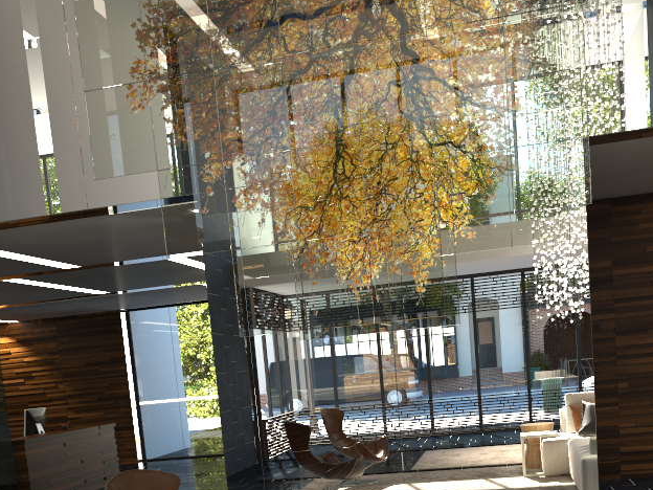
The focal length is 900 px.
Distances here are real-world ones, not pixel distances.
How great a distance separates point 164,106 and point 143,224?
84.2 inches

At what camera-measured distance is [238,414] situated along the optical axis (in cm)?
696

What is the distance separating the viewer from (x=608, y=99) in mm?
6700

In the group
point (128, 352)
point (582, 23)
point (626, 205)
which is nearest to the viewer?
point (582, 23)

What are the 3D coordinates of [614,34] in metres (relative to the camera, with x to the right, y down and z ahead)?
(1.92, -1.34, 6.74)

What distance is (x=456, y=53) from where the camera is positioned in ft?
19.7

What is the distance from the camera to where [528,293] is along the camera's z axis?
6645 millimetres

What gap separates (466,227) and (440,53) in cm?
129

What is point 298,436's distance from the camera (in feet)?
22.5

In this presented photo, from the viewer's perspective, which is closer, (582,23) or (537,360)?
(582,23)

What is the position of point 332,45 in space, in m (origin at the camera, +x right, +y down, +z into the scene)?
(0.03, -1.18, 6.15)

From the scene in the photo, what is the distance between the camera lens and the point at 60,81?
7.51 meters

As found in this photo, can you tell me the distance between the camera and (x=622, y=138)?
6.87m

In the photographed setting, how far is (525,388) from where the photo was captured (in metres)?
6.57

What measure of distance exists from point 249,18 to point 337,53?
0.61 metres

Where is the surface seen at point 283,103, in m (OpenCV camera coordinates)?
(-0.28, -0.85, 6.17)

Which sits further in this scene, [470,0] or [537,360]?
[537,360]

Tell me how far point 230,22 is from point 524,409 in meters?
3.26

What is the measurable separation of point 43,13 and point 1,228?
1670 mm

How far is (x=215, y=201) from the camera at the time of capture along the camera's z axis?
6.20 metres

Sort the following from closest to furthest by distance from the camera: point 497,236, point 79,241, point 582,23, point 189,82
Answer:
point 582,23
point 189,82
point 497,236
point 79,241

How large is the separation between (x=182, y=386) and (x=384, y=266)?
11297 mm

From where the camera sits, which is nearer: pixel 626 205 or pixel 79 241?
pixel 79 241
